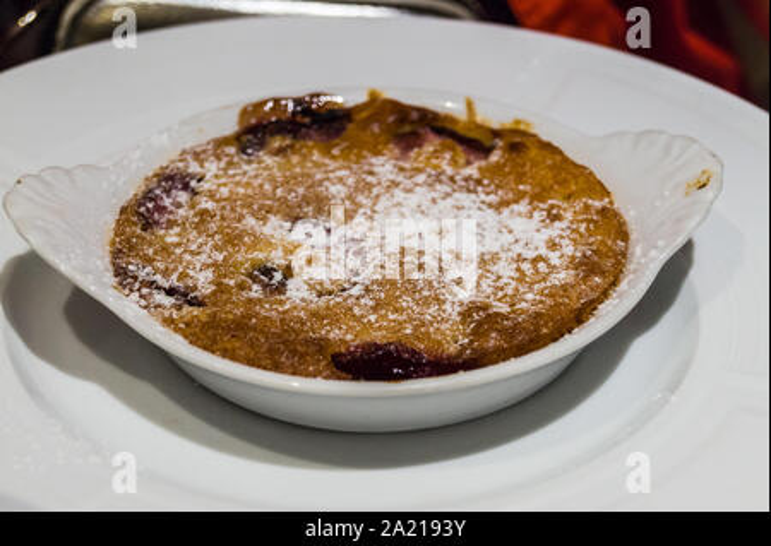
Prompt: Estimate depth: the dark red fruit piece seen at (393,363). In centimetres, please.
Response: The z-distance from the camera to the dark red fruit piece seen at (393,363) is 31.8 cm.

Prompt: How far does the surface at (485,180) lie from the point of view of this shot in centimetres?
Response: By my estimate, the surface at (485,180) is 38.3 cm from the camera.

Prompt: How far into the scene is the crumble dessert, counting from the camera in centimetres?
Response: Relative to the camera, the crumble dessert sits at a depth of 35.2 cm.

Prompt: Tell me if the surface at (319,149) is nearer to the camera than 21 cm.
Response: No

